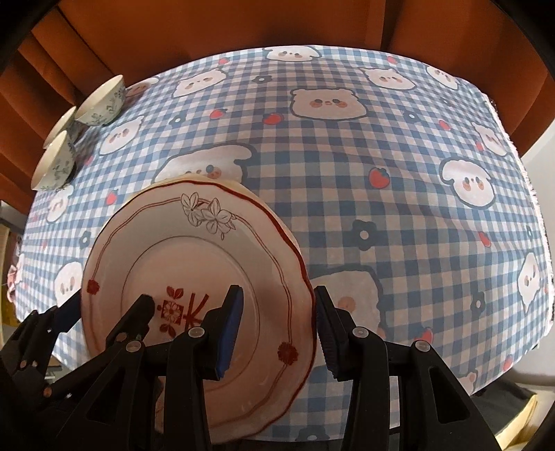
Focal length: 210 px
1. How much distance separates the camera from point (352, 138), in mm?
around 214 mm
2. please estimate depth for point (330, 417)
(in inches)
around 5.1 in
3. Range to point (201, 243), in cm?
around 14.0 cm
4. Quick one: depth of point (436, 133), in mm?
around 213 mm
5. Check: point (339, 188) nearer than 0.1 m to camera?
nope
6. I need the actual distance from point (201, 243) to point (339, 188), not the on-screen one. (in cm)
around 13.3 cm
